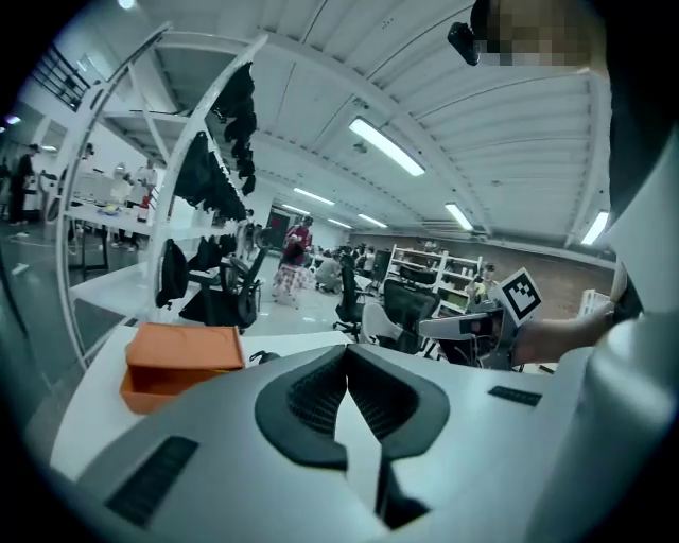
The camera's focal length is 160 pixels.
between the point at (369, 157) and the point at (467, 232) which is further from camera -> The point at (467, 232).
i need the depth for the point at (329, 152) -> Around 270 cm.
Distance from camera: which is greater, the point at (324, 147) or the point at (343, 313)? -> The point at (324, 147).
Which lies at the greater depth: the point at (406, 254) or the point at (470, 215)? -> The point at (406, 254).
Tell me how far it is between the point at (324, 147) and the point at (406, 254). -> Around 356 cm.
